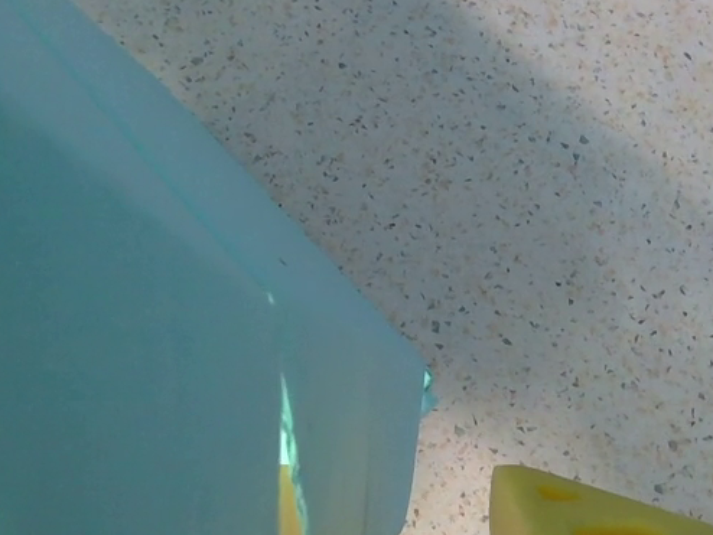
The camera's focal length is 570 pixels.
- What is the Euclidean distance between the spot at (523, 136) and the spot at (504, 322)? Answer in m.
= 0.082
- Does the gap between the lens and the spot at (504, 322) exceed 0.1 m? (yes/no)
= yes
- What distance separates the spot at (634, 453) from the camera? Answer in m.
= 0.205
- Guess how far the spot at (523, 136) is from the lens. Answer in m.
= 0.241
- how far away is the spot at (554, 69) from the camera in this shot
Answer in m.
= 0.251
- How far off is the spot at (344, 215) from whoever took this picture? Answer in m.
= 0.232
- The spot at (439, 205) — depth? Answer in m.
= 0.233
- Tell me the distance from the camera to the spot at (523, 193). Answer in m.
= 0.234
